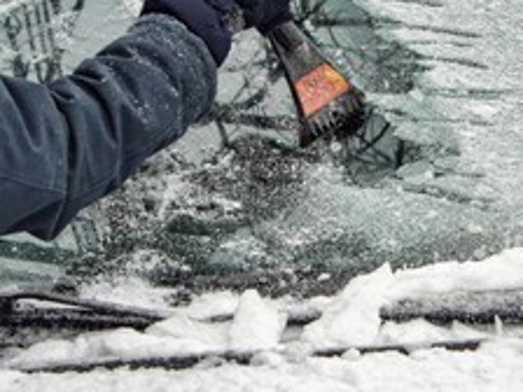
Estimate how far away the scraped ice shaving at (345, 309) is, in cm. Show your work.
Opposite edges: (312, 347), (392, 268)
Actual span: about 12.4 cm
Span in pixels = sqrt((392 - 312)^2 + (347 - 268)^2) = 112 px
Focal length: about 1300 px
Depth = focal length * actual span / span in pixels = 1300 * 12.4 / 112 = 143.9 cm
